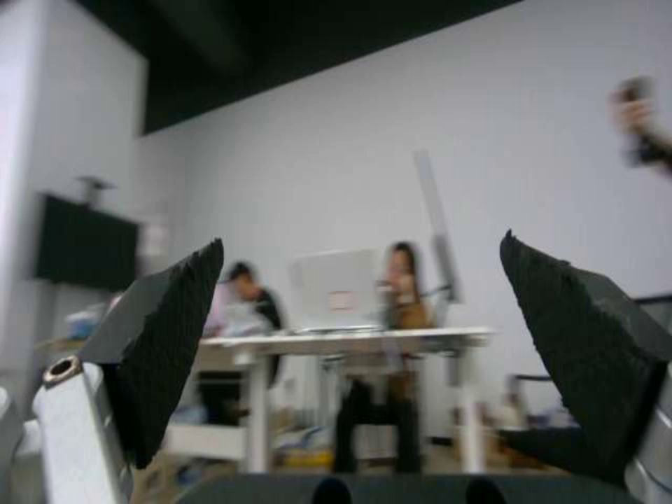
Judging by eye, the point at column 605, row 243 is 260 cm from the camera.
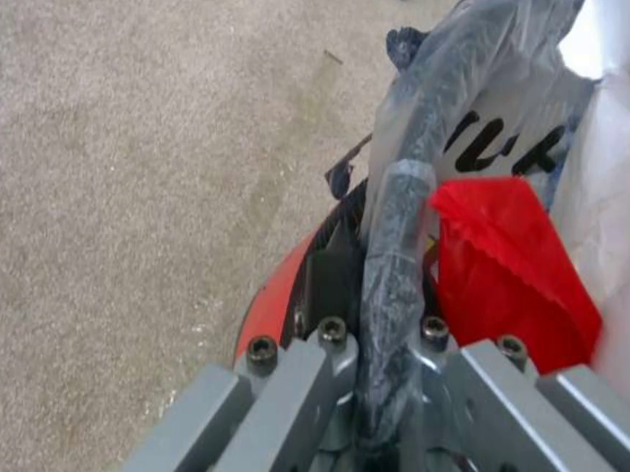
Judging by eye, the point at column 300, row 68 is 68 cm from the camera.
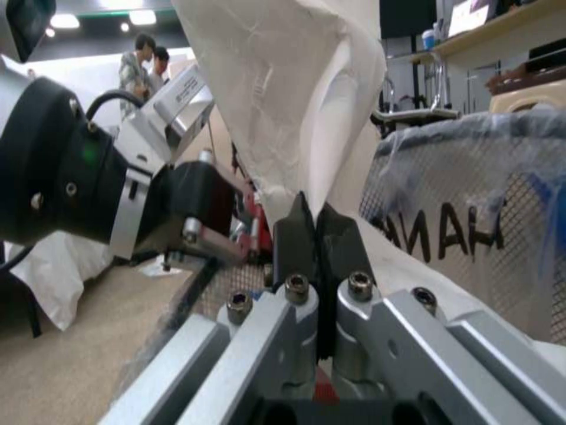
Judging by eye, the point at column 541, row 43 is 169 cm from the camera.
